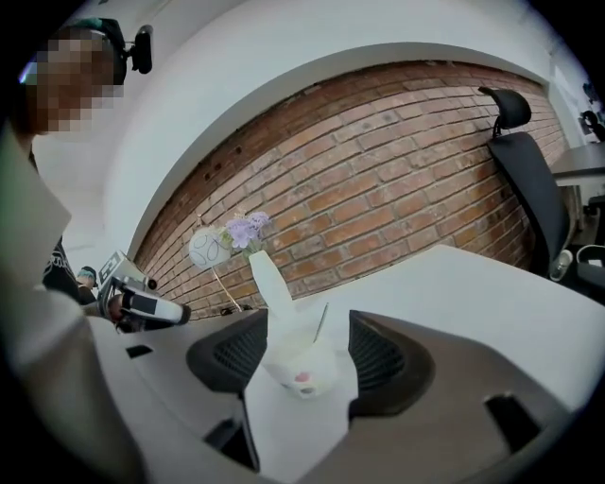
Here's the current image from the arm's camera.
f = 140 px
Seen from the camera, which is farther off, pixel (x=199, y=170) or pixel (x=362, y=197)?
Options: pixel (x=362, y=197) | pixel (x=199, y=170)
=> pixel (x=199, y=170)
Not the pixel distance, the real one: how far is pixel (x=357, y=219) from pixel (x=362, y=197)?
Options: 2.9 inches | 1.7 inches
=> 2.9 inches
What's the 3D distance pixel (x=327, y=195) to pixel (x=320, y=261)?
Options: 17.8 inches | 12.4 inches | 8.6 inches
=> 8.6 inches
